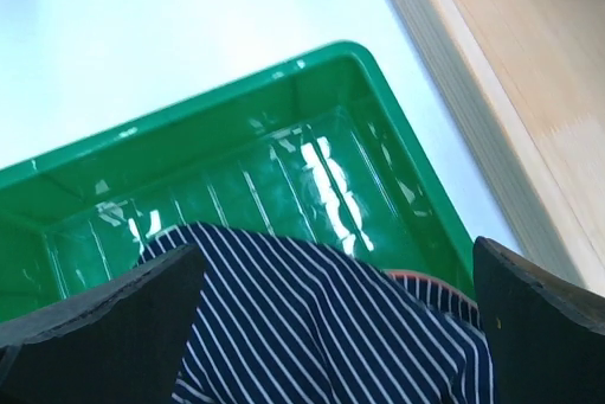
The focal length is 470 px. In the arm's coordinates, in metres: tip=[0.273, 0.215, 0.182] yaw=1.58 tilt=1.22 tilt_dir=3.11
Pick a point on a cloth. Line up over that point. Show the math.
Cloth: pixel (324, 365)
Spot straight below the gripper: (327, 291)
Error right in the image ≈ -0.002 m
Error up in the image ≈ -0.035 m
Image right, in the arm's axes = (cos(yaw), sin(yaw)) = (cos(1.58), sin(1.58)) = (-0.009, 1.000)
Image up, in the arm's axes = (-sin(yaw), cos(yaw)) = (-1.000, -0.009)
Move = error right × image right + error up × image up = -0.002 × (-0.009, 1.000) + (-0.035) × (-1.000, -0.009) = (0.035, -0.002) m
New position = tip + move = (0.273, 0.215) + (0.035, -0.002) = (0.308, 0.213) m
Length of the move = √(0.035² + (-0.002)²) = 0.035 m
Lined up before moving (within 0.02 m)? 0.035 ≥ 0.02, so no
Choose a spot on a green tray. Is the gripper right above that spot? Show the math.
Green tray: pixel (301, 149)
Spot straight below the gripper: (327, 291)
Error right in the image ≈ -0.017 m
Error up in the image ≈ 0.103 m
Image right, in the arm's axes = (cos(yaw), sin(yaw)) = (cos(1.58), sin(1.58)) = (-0.009, 1.000)
Image up, in the arm's axes = (-sin(yaw), cos(yaw)) = (-1.000, -0.009)
Move = error right × image right + error up × image up = -0.017 × (-0.009, 1.000) + 0.103 × (-1.000, -0.009) = (-0.103, -0.018) m
New position = tip + move = (0.273, 0.215) + (-0.103, -0.018) = (0.170, 0.197) m
Length of the move = √((-0.103)² + (-0.018)²) = 0.105 m
Lined up (within 0.02 m)? 0.105 ≥ 0.02, so no
